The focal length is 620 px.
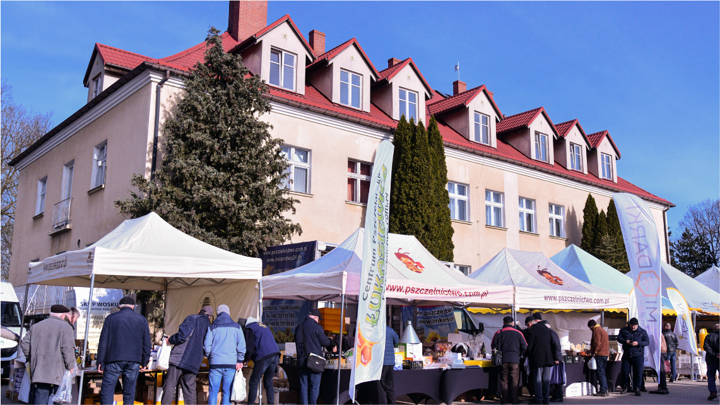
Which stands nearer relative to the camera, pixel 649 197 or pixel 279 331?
pixel 279 331

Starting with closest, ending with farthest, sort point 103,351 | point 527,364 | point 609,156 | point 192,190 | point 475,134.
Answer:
point 103,351 < point 527,364 < point 192,190 < point 475,134 < point 609,156

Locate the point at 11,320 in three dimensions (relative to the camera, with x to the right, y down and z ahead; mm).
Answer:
(-8776, 2960, 15586)

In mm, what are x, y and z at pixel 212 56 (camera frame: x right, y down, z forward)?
(-3630, -3591, 15234)

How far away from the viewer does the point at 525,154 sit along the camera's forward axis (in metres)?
25.5

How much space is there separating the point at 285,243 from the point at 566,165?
594 inches

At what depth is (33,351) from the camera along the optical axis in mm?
7918

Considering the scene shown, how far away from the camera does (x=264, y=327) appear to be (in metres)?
9.82

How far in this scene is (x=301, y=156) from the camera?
60.2ft

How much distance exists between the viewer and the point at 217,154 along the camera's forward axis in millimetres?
14758

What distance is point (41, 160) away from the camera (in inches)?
892

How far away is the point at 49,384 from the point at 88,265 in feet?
6.11

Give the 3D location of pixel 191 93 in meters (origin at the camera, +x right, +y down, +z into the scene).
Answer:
(-4.05, -2.62, 14.91)

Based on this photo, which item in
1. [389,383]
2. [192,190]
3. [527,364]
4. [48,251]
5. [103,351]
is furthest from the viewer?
[48,251]

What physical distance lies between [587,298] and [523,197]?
1061 cm

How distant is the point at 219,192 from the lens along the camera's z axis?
14438mm

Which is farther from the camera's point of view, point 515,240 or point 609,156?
point 609,156

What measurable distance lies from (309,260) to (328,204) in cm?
470

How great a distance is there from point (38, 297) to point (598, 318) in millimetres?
17268

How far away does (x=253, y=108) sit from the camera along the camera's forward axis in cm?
1577

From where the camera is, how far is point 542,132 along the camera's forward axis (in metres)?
26.0

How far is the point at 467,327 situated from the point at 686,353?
6.68 metres

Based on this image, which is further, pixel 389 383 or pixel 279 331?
pixel 279 331
